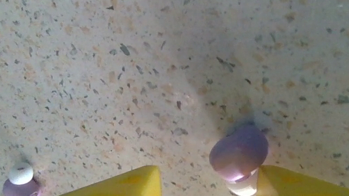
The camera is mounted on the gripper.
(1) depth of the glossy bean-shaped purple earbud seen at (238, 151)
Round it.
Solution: 4 inches
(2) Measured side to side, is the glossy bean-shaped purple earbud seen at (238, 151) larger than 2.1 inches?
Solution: No
